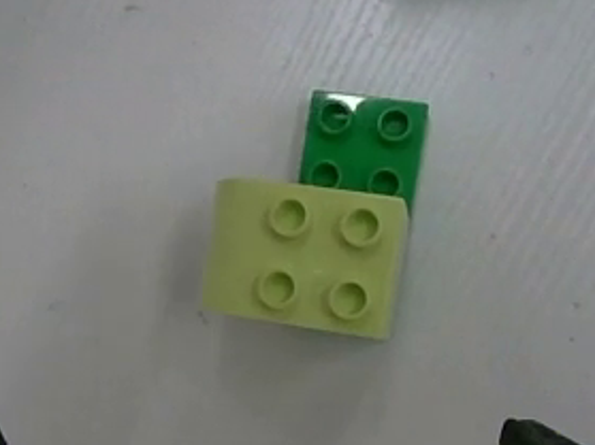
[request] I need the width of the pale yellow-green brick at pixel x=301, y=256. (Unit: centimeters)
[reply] 3.0 cm.
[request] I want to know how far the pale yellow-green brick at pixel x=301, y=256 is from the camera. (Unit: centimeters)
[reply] 18.5 cm.
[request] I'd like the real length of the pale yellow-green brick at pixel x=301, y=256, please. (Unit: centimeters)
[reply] 4.4 cm.
